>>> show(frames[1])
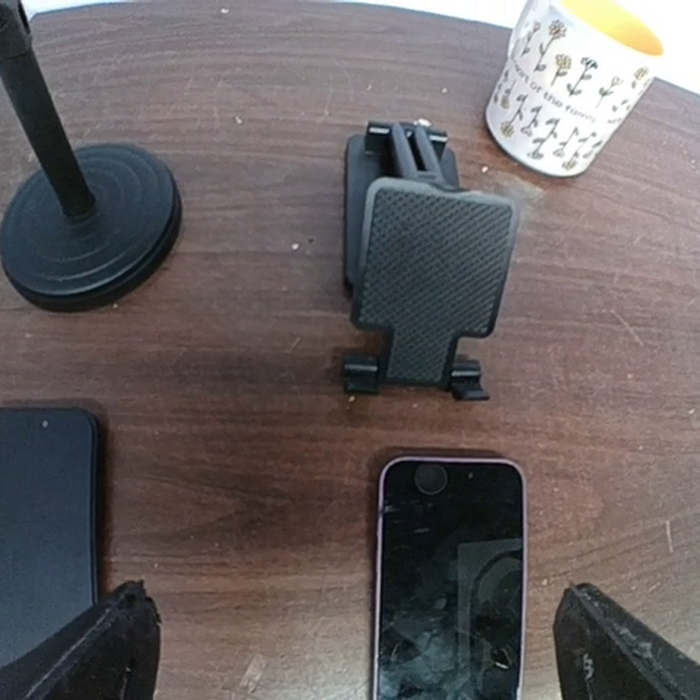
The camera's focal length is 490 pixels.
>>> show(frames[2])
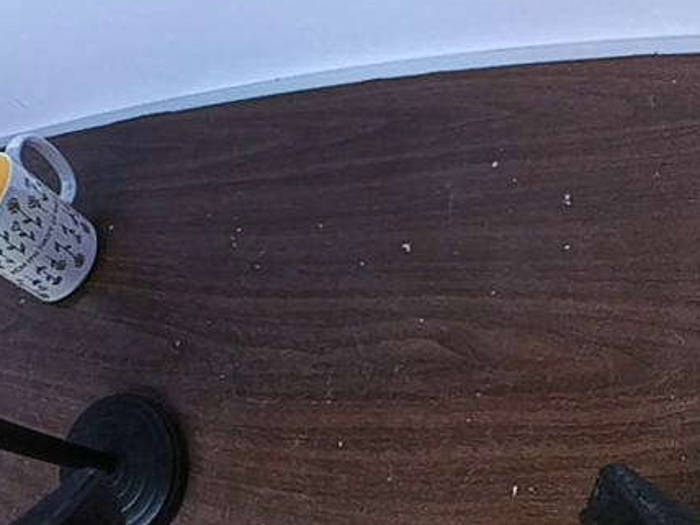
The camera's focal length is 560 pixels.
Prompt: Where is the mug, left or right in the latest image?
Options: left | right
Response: left

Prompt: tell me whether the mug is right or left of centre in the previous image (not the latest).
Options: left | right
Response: right

